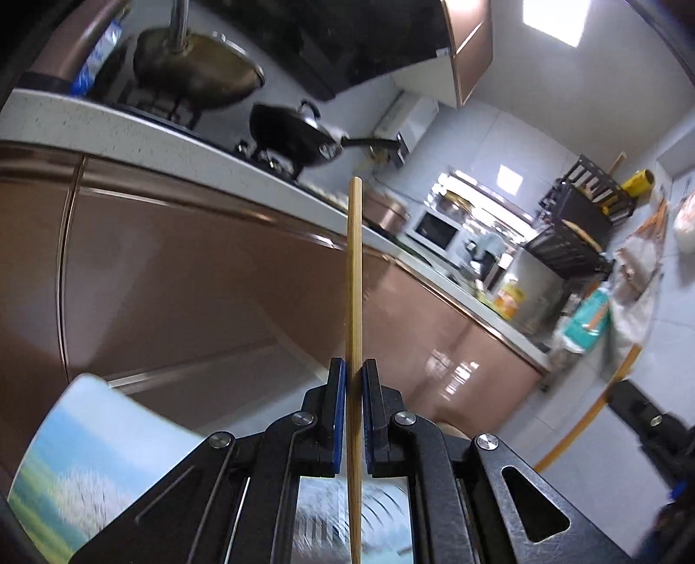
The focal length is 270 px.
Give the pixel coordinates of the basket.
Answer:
(322, 521)

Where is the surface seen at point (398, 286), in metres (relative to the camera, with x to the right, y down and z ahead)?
(0.203, -0.042, 1.188)

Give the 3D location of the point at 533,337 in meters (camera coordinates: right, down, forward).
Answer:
(1.063, 0.245, 1.306)

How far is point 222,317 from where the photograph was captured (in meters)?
0.465

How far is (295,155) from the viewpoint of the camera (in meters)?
0.656

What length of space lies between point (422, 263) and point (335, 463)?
1125mm

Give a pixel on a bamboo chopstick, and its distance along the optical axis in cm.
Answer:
[353,269], 14.3 cm

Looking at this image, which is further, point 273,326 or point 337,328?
point 337,328

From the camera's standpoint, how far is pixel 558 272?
1289 millimetres

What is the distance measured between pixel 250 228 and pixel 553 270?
5.556 ft

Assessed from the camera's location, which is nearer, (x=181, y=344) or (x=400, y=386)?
(x=181, y=344)

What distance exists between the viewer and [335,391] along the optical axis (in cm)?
9.6

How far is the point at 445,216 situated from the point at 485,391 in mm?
1072

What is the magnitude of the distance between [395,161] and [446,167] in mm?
365

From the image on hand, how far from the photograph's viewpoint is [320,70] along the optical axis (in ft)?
2.322

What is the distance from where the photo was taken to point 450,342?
1.104m

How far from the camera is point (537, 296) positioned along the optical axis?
136.3cm

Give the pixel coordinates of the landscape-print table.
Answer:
(74,443)

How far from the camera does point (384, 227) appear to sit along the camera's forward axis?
4.902ft

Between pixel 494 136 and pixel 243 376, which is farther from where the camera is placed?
pixel 494 136
